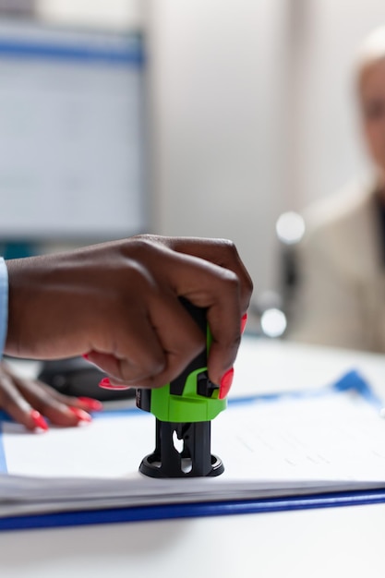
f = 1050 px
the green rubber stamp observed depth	22.5 in.
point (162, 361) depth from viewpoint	21.5 in.
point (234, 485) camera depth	21.8 in.
